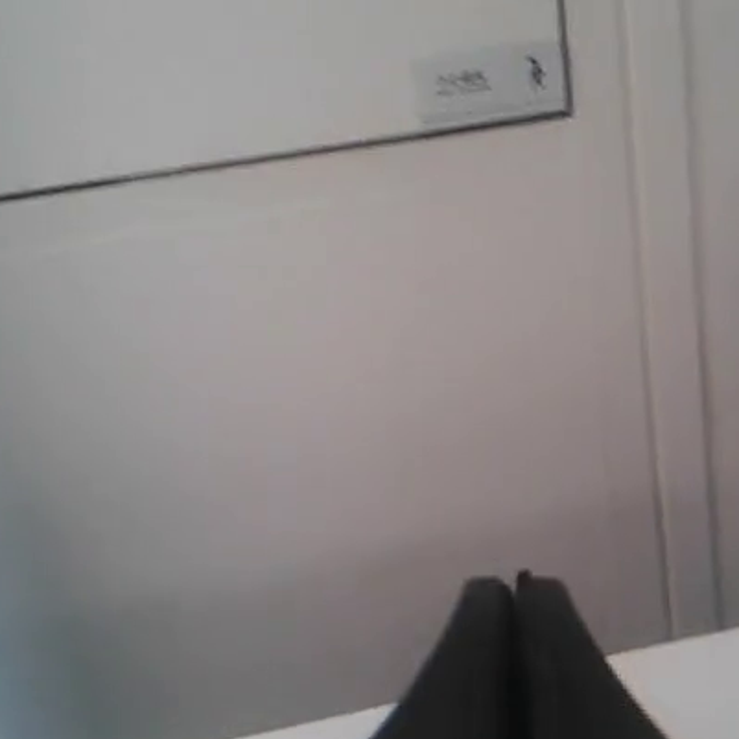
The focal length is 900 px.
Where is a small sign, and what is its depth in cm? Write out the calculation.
Pixel: (496, 83)
Edge pixels: (418, 94), (564, 75)
Size in the image = √((564 − 418)² + (94 − 75)²) = 147 px
True size ≈ 14.7 cm
Depth = focal length × true size ÷ size in the image = 900 × 14.7 ÷ 147 = 90.0 cm
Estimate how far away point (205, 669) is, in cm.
103.4
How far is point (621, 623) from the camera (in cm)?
111.3
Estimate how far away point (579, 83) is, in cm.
91.0
